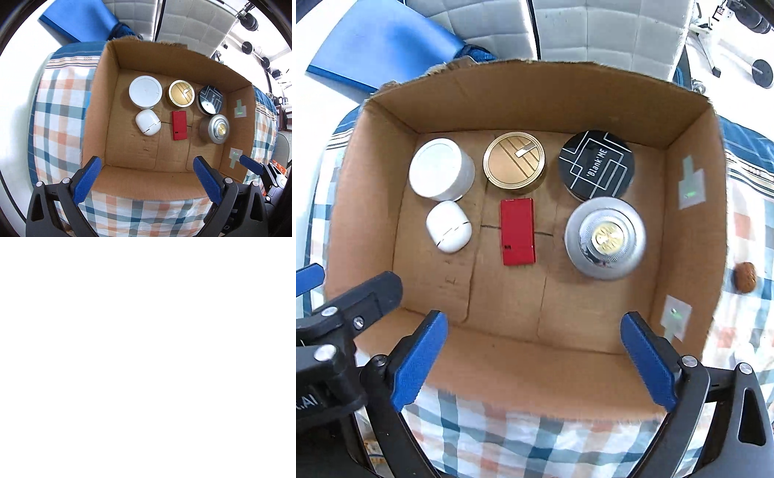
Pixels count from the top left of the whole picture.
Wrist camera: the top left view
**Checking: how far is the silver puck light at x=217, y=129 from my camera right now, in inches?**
7.9

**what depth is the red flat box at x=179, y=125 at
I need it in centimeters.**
24.6

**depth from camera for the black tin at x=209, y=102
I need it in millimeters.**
227

